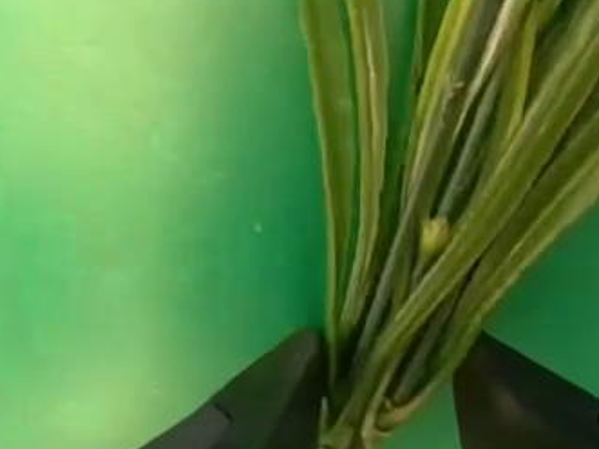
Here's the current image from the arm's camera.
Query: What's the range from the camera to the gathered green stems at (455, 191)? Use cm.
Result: 10.3 centimeters
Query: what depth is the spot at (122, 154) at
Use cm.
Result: 10.6 centimeters
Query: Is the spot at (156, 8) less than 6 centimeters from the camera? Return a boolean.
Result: false
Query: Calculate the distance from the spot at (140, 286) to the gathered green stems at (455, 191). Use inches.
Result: 2.4 inches
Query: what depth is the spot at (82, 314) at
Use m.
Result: 0.113 meters
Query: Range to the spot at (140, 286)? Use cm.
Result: 11.3 centimeters
